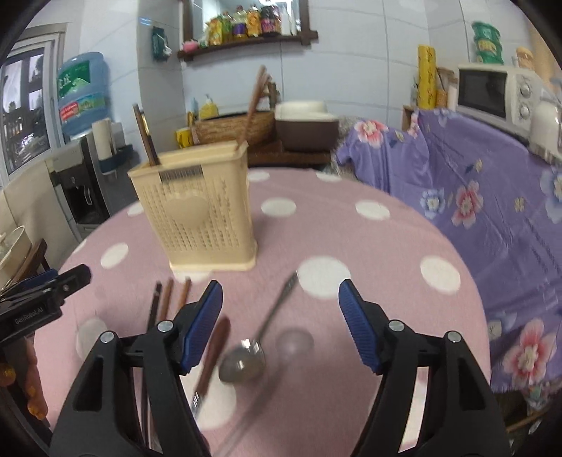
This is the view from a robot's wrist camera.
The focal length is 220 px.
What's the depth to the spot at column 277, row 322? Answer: 217 millimeters
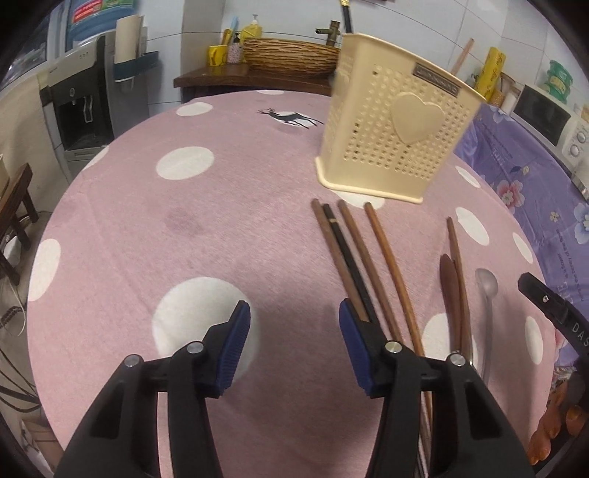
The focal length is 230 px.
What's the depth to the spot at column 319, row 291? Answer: 150 millimeters
